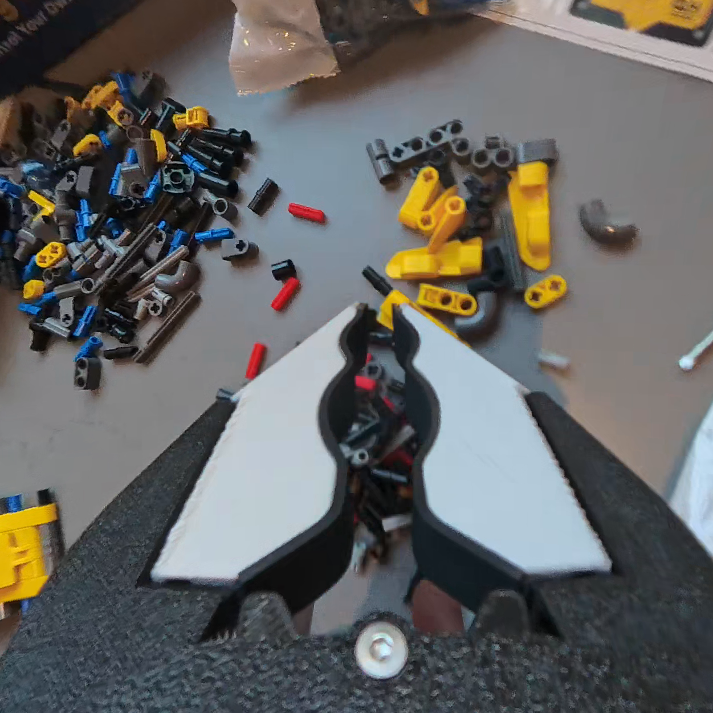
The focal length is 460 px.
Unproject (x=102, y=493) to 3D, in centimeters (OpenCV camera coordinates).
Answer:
(-12.0, 6.6, 22.8)

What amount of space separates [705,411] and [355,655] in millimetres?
159

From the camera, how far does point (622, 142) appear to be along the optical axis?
16.5 cm

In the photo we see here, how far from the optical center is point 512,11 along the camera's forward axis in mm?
179

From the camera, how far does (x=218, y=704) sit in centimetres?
4.8

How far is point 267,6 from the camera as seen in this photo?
17.5cm

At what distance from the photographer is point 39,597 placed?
0.06 meters

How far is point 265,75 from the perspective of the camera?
197 mm

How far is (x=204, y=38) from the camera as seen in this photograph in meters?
0.22

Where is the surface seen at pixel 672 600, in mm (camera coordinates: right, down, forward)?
(42, 32, 58)

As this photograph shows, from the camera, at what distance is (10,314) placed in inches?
9.86

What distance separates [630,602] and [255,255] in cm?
18.8

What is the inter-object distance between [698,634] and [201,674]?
5.9 cm

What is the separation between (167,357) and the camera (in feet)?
0.72

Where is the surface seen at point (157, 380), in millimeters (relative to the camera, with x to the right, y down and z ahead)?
(-92, 11, 222)
